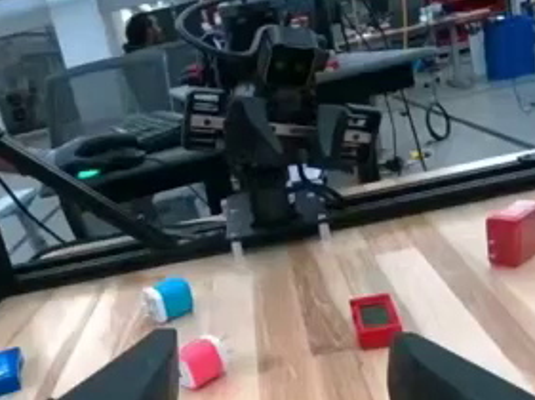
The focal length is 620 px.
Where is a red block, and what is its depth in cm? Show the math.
Pixel: (516, 229)
Edges: (515, 202), (515, 265)
Apparent size = 265 - 202 = 63 px
Physical size ≈ 5.7 cm
Distance = focal length * physical size / apparent size = 620 * 5.7 / 63 = 56.1 cm
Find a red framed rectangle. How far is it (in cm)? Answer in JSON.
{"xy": [376, 336], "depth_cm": 47.8}
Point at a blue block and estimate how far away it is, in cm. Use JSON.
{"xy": [0, 380], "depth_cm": 53.7}
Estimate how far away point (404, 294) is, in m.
0.56
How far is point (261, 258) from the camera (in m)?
0.73
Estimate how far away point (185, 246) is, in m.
0.77
